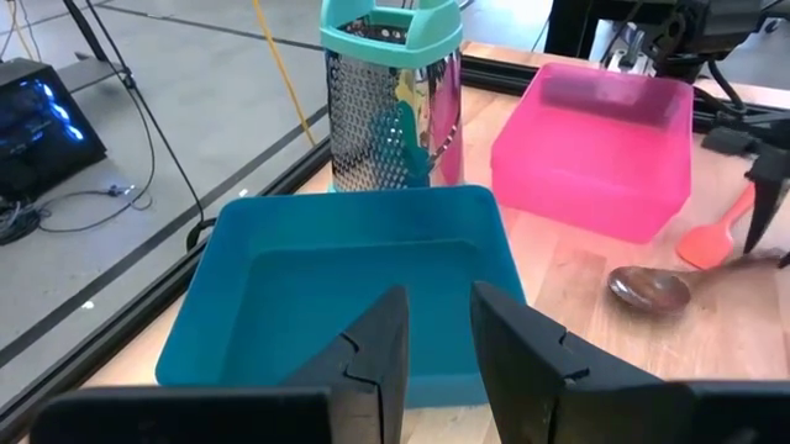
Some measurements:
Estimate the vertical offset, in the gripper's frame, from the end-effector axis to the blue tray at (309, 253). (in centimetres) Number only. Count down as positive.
11.2
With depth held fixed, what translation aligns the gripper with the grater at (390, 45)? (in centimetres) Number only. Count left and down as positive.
[1.7, -8.2]
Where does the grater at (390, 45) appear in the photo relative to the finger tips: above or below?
above
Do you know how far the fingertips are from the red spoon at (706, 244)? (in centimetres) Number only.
41.1
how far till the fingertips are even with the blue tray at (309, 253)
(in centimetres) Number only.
28.2
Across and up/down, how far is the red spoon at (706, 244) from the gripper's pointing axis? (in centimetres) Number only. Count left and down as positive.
[-29.6, 9.6]
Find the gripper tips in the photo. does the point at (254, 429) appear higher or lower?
lower
